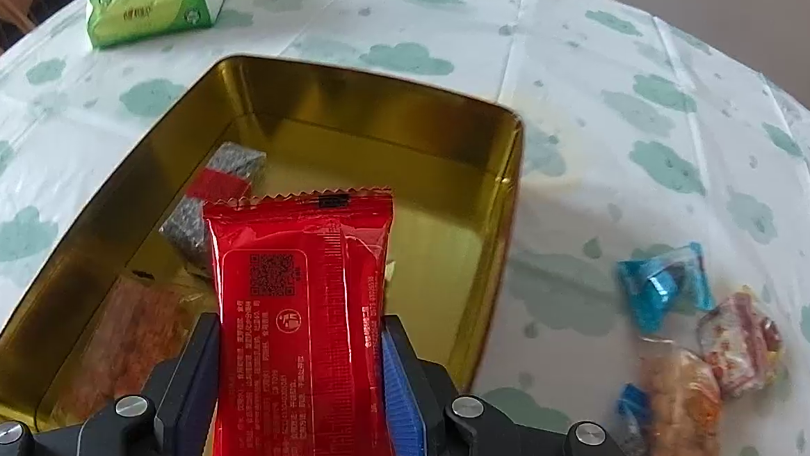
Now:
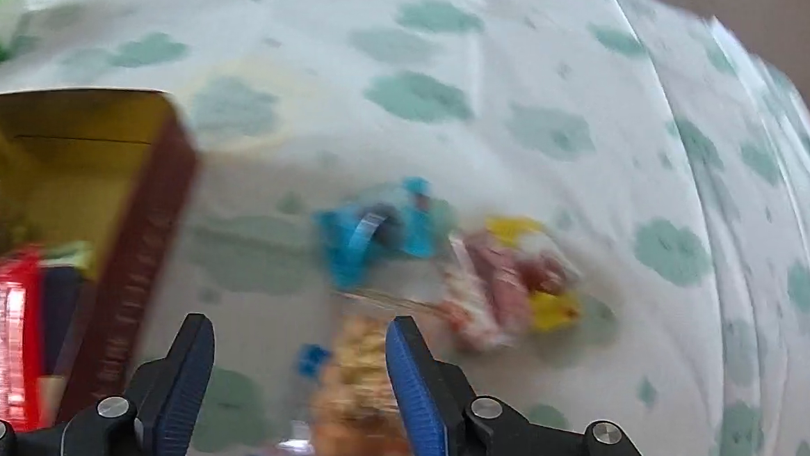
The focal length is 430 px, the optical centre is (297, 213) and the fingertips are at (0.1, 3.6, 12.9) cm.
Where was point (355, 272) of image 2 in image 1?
[657, 319]
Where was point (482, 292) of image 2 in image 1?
[747, 345]
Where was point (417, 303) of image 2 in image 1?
[692, 352]
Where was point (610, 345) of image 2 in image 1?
[787, 402]
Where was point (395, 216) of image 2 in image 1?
[689, 273]
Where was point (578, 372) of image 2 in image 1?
[771, 422]
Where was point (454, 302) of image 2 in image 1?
[723, 353]
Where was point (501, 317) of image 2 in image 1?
[757, 367]
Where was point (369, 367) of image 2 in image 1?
[700, 407]
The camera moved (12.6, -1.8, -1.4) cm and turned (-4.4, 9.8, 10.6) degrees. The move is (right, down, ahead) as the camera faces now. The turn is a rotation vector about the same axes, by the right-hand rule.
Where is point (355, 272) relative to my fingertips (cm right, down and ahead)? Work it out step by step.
In image 1: (657, 319)
Lens distortion: too large to triangulate
Depth by eye ≈ 19.2 cm
Right of the camera = (x - centre x) × depth / focal length = (355 - 297) × 19.2 / 430 = 2.6 cm
Down from the camera = (y - centre y) × depth / focal length = (272 - 213) × 19.2 / 430 = 2.6 cm
Offset = (right, down, depth) - fingertips = (2.6, 2.6, 19.2) - (0.1, 3.6, 12.9) = (2.5, -1.0, 6.3) cm
Between the fingers? no
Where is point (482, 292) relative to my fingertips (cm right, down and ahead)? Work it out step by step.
In image 1: (747, 345)
Lens distortion: too large to triangulate
Depth by eye ≈ 16.0 cm
Right of the camera ≈ 7.5 cm
Down from the camera ≈ 3.2 cm
Offset = (right, down, depth) - fingertips = (7.5, 3.2, 16.0) - (0.1, 3.6, 12.9) = (7.4, -0.4, 3.1) cm
Between the fingers? no
